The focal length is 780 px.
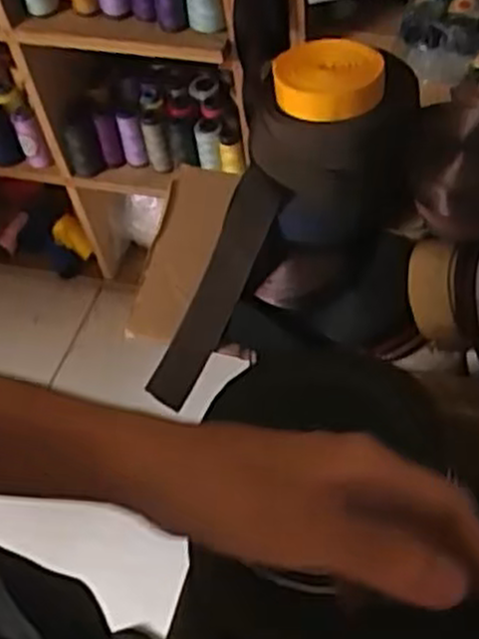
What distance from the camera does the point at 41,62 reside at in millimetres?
1158

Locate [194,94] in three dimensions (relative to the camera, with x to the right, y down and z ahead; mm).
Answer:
(-75, -377, 1286)

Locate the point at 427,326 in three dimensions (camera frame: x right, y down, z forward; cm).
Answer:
(16.3, 0.5, 67.8)

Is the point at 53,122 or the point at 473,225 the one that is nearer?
the point at 473,225

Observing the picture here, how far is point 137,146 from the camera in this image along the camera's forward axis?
130.0cm

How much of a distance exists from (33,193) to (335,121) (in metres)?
1.111

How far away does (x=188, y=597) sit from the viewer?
21.49 inches

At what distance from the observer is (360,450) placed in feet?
0.984

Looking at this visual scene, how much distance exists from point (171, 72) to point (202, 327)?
2.404ft

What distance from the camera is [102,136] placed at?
128.4 centimetres

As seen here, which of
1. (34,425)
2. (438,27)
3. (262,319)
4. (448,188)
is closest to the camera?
(34,425)

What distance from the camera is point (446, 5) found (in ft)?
3.223

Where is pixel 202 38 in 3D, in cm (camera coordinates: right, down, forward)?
(-5.1, -38.4, 104.2)

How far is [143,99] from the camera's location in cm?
128.1

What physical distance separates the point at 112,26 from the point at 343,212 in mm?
588

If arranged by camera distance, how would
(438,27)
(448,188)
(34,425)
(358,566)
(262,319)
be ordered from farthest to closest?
(438,27) > (262,319) > (448,188) > (34,425) > (358,566)

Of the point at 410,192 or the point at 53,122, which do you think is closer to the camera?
the point at 410,192

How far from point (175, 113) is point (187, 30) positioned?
22.4 centimetres

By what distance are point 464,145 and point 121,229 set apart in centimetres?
102.4

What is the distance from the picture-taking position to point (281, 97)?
1.992 feet

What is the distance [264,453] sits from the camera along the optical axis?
294 millimetres

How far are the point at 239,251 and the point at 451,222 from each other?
18.7 centimetres

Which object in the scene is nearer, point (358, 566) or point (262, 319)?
point (358, 566)
